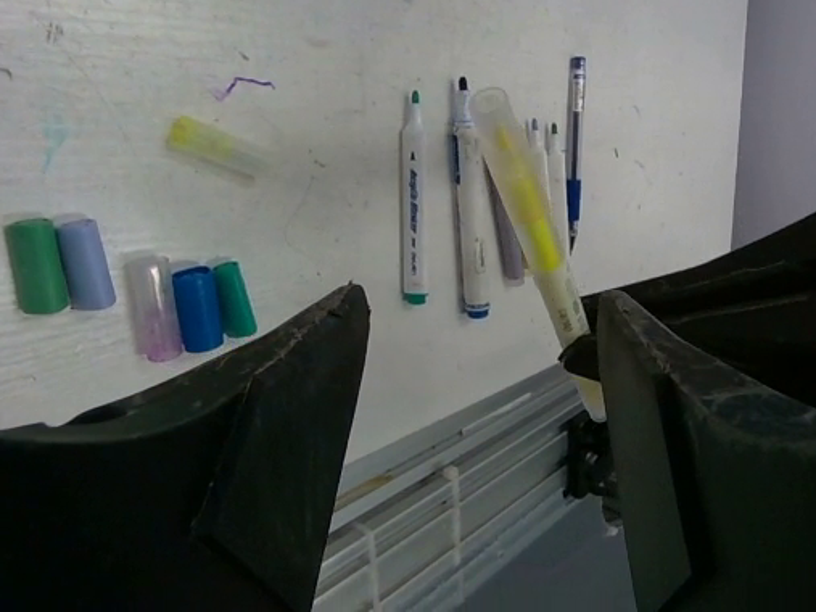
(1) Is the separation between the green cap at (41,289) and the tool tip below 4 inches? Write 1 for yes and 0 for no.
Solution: 0
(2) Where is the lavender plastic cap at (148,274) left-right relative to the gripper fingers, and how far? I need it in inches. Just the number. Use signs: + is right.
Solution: -5.0
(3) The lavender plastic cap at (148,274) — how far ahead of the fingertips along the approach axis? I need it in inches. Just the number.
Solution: 2.1
